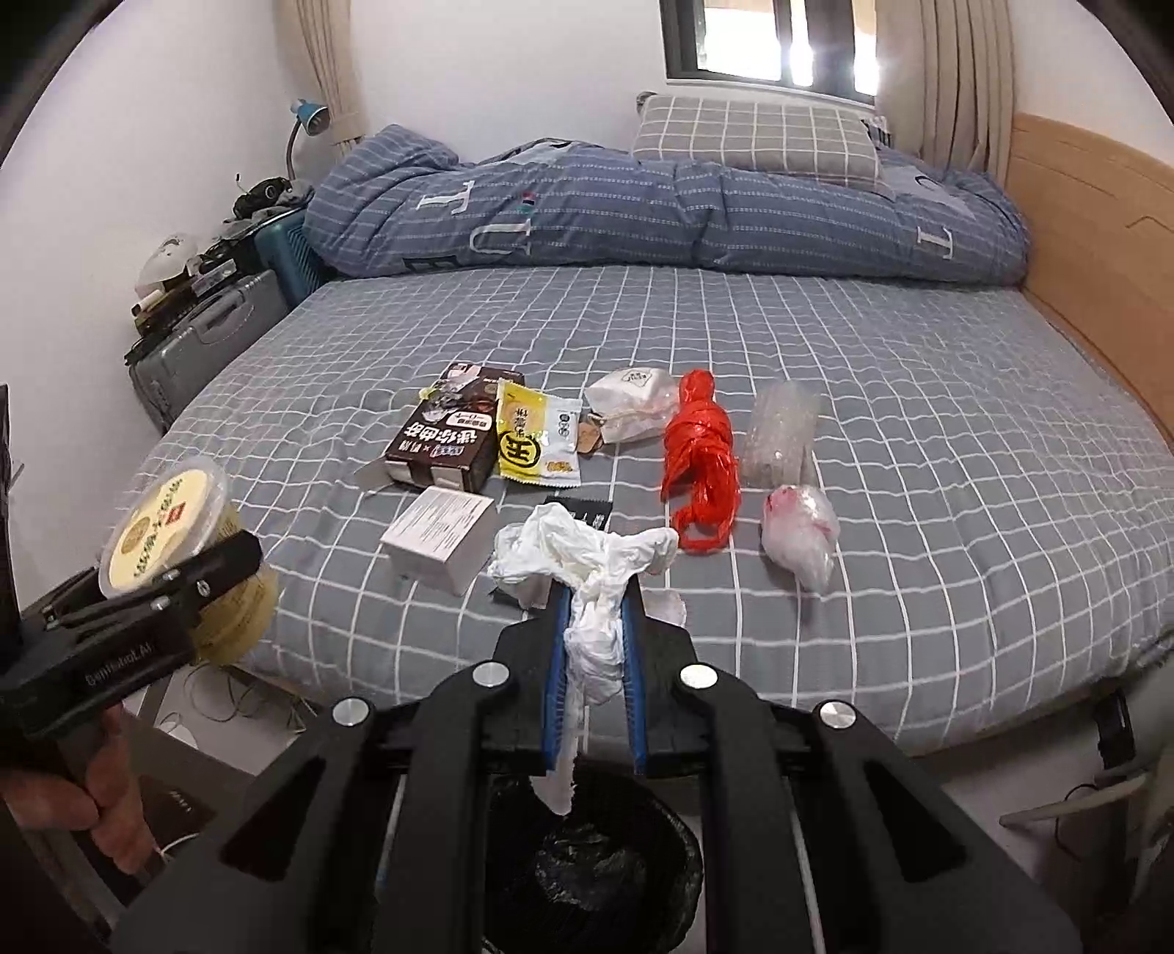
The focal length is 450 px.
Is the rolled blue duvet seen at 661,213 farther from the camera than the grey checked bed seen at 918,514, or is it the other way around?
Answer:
rolled blue duvet
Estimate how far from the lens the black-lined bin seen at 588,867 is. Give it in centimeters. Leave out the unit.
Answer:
50.8
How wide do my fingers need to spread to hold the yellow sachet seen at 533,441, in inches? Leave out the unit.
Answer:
3.1
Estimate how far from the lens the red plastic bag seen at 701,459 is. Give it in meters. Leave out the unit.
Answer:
0.363
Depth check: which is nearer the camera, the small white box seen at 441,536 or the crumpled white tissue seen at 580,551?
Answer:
crumpled white tissue
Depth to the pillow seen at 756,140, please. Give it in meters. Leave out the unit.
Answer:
0.798
